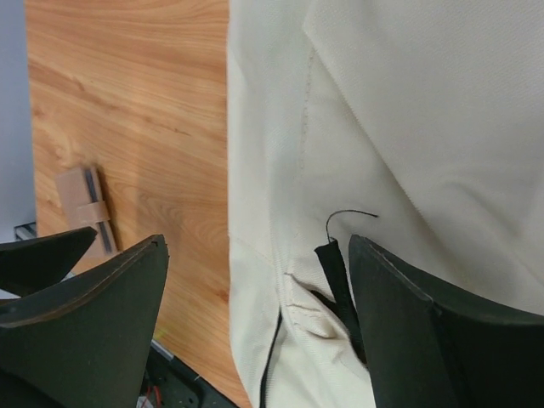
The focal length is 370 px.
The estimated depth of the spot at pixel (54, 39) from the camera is 15.3 in.
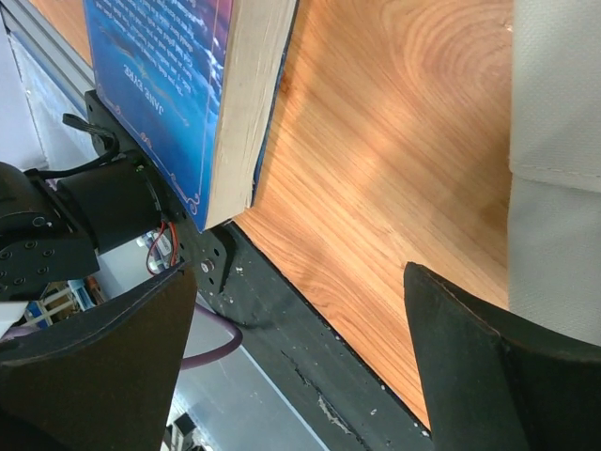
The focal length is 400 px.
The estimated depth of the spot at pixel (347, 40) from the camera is 5.9 in.
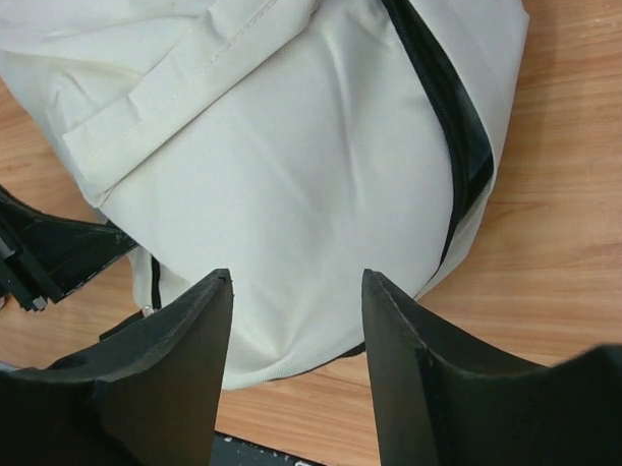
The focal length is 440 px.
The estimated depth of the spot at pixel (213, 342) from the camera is 4.7 in.
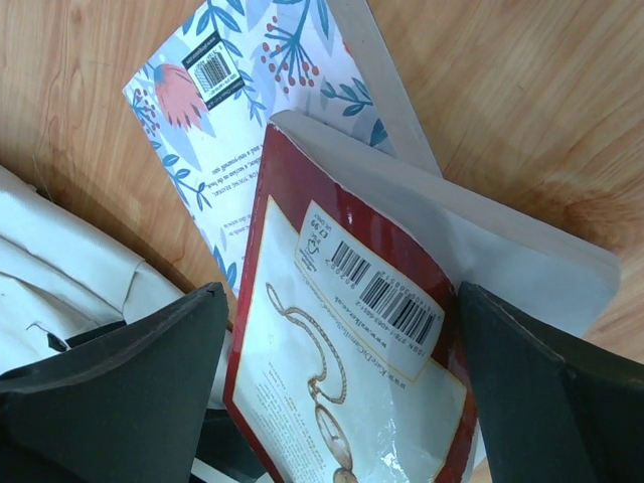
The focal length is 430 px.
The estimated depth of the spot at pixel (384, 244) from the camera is 4.9 in.
